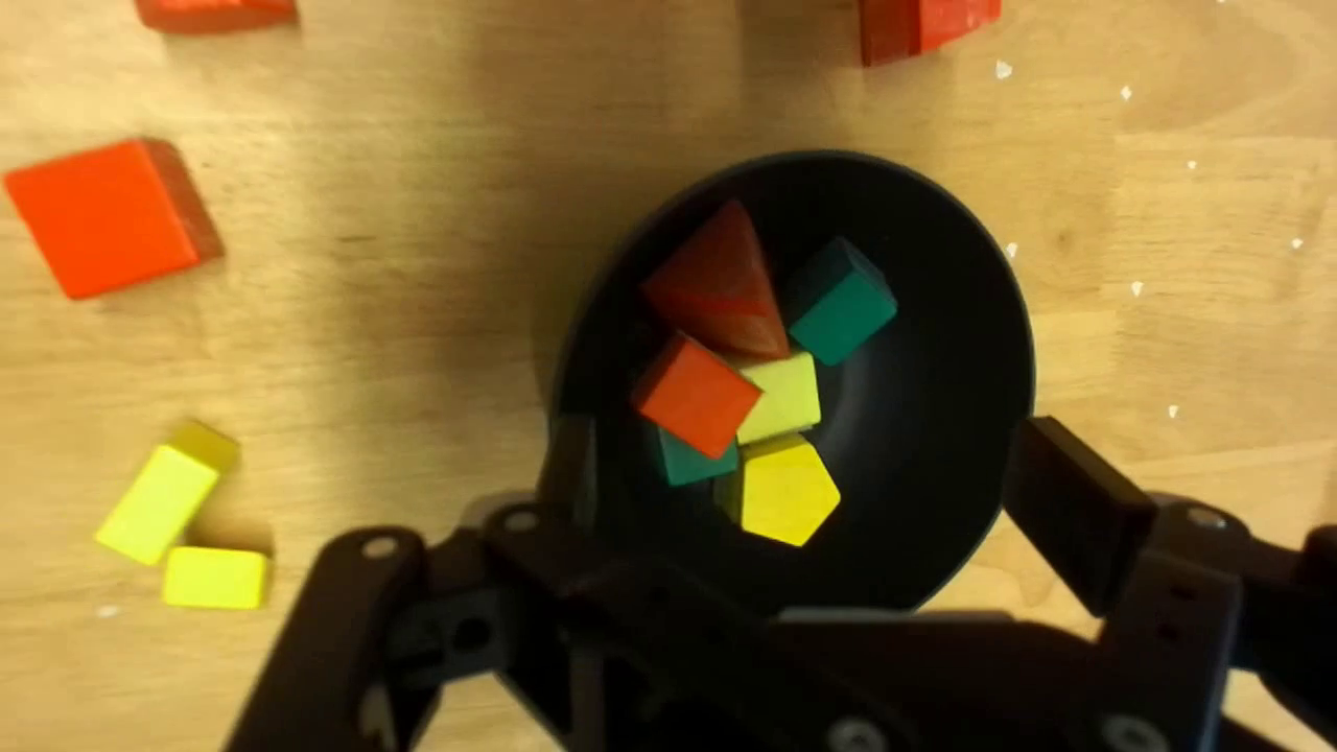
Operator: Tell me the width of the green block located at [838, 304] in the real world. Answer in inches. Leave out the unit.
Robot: 1.5
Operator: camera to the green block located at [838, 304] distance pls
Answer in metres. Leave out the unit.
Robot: 0.267
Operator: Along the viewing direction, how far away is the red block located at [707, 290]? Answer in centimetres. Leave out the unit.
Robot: 25.1
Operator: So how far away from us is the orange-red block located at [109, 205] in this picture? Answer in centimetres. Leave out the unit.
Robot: 21.4
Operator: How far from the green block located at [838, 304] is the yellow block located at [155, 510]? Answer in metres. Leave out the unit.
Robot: 0.228
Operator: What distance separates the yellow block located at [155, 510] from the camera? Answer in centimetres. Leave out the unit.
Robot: 23.4
